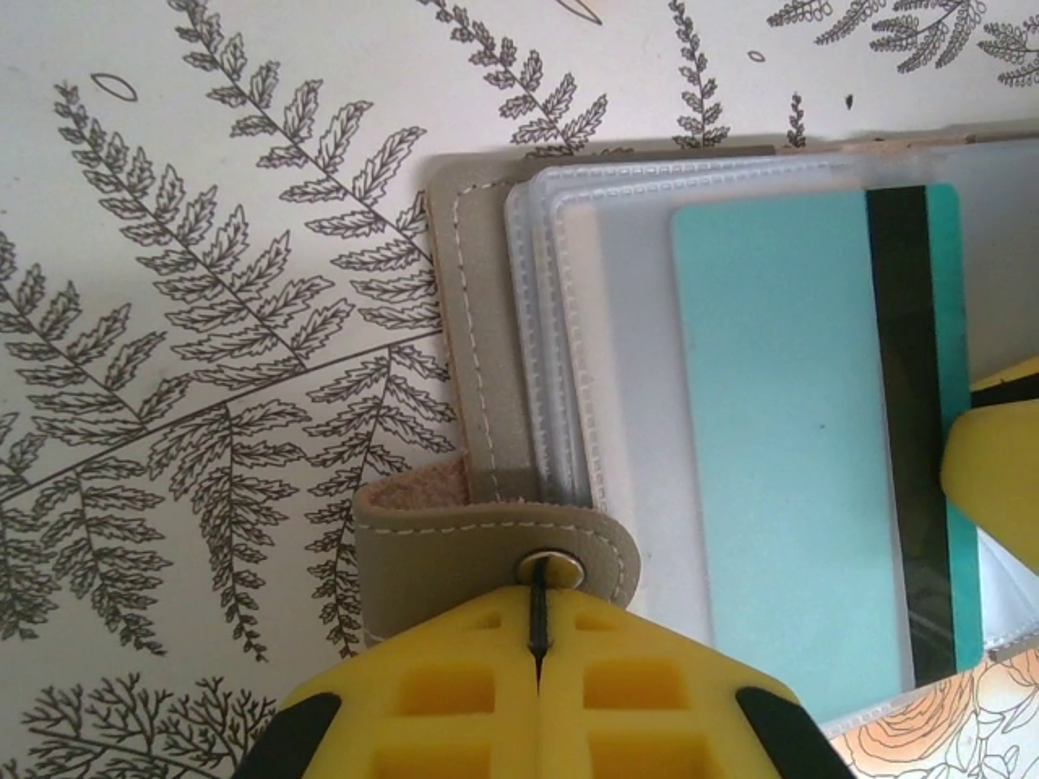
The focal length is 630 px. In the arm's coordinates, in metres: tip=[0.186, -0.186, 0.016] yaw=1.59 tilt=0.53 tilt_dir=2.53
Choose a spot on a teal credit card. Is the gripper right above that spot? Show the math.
Teal credit card: pixel (788, 438)
Going straight down, the gripper lands at: (525, 608)
Error right in the image ≈ 0.039 m
Error up in the image ≈ 0.026 m
Image right, in the arm's axes = (cos(yaw), sin(yaw)) = (cos(1.59), sin(1.59)) = (-0.019, 1.000)
Image up, in the arm's axes = (-sin(yaw), cos(yaw)) = (-1.000, -0.019)
Move = error right × image right + error up × image up = 0.039 × (-0.019, 1.000) + 0.026 × (-1.000, -0.019) = (-0.027, 0.039) m
Target = tip + move = (0.186, -0.186) + (-0.027, 0.039) = (0.159, -0.147) m
Length of the move = √((-0.027)² + 0.039²) = 0.047 m
Lined up (within 0.02 m)? 0.047 ≥ 0.02, so no
